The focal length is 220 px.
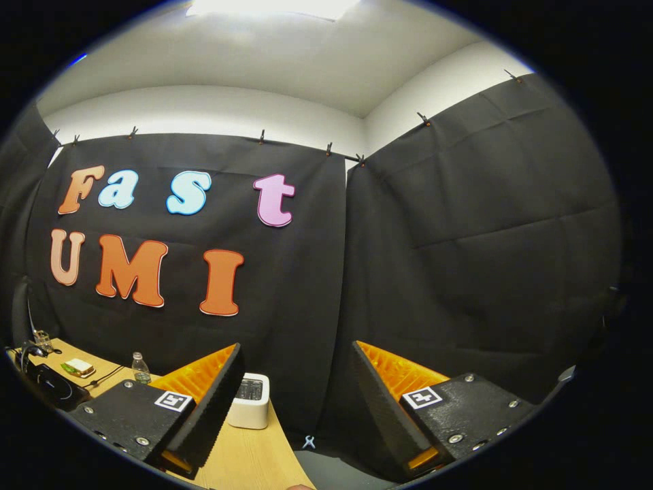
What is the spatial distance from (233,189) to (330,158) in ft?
1.812

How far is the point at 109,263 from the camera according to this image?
567 mm

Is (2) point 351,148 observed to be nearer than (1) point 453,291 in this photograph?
No

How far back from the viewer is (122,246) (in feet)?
1.986

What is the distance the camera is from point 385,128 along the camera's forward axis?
1753mm

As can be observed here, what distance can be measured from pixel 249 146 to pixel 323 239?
0.667 metres

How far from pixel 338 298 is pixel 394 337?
1.105 ft

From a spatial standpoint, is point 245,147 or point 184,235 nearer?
point 184,235

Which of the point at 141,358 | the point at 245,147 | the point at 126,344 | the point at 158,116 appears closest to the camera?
the point at 141,358

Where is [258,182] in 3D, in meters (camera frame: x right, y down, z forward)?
(-0.295, -0.319, 0.902)

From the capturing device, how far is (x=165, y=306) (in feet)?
2.187

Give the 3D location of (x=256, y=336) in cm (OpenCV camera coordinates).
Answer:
(-28.4, 43.7, 80.1)

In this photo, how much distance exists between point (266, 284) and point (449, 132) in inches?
38.62

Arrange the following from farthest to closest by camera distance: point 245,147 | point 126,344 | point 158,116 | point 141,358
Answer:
point 158,116, point 245,147, point 126,344, point 141,358

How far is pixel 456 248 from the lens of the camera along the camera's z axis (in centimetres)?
53.6

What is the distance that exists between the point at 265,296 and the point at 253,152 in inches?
30.93

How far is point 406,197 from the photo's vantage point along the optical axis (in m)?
0.761

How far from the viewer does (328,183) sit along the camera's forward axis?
103.4cm

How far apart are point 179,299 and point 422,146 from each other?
118.4 cm

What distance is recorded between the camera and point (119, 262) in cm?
58.9

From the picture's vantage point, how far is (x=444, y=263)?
0.566 metres

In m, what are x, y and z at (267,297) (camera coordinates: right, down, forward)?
(-0.233, 0.239, 0.829)

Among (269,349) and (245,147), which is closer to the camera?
(269,349)
